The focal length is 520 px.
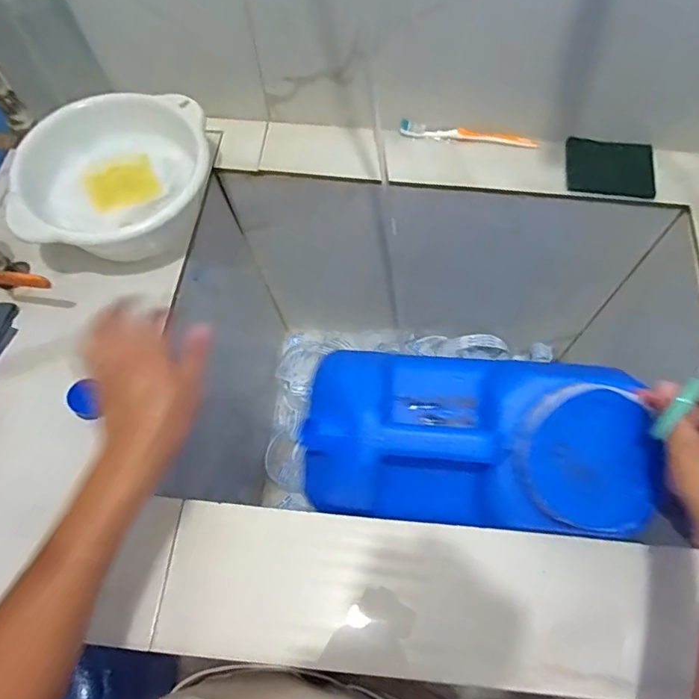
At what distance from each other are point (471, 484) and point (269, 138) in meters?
0.50

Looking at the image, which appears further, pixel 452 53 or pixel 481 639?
pixel 452 53

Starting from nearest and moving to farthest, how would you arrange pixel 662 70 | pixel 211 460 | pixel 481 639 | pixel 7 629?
pixel 7 629
pixel 481 639
pixel 662 70
pixel 211 460

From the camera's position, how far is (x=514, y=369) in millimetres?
515

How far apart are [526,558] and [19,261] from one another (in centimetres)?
64.1

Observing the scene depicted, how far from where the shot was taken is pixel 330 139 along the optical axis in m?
0.70

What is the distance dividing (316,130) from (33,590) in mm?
597

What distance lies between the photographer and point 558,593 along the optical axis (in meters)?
0.45

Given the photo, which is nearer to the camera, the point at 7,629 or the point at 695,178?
the point at 7,629

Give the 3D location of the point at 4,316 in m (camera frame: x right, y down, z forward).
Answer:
(-0.368, -0.033, 0.577)

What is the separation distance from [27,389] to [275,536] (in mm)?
321

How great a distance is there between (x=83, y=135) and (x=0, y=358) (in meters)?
0.26

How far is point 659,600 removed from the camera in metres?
0.43

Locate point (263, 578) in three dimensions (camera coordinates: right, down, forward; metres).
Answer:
(-0.076, 0.207, 0.459)

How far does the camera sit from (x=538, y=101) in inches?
24.96

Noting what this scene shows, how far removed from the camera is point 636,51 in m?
0.57

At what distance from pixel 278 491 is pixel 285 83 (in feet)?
2.04

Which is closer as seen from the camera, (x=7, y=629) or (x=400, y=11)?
(x=7, y=629)

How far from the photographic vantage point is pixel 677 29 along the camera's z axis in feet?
1.79

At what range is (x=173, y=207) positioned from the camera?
554mm

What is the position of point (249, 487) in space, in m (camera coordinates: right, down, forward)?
(-0.165, 0.232, 0.859)

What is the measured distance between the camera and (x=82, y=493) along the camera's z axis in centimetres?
37.9

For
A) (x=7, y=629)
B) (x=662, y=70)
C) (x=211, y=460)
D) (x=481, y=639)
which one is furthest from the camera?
(x=211, y=460)
